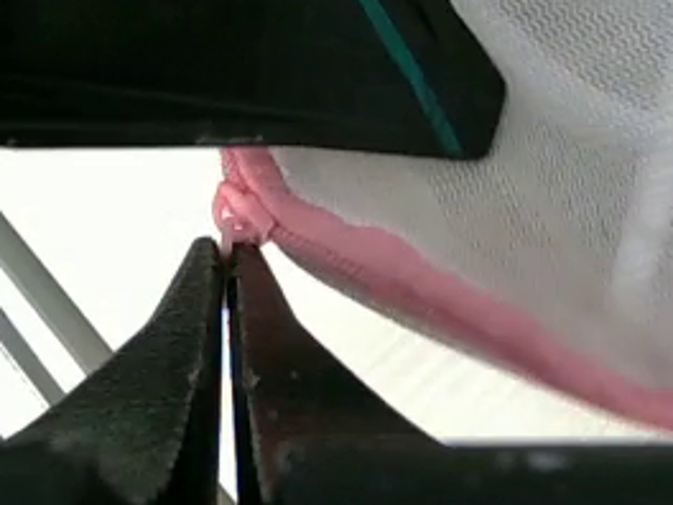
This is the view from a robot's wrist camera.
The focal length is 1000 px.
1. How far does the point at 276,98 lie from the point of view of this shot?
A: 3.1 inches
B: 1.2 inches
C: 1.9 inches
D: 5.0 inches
D
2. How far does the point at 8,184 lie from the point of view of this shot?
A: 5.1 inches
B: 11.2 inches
B
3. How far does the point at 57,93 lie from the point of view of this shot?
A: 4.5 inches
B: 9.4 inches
A
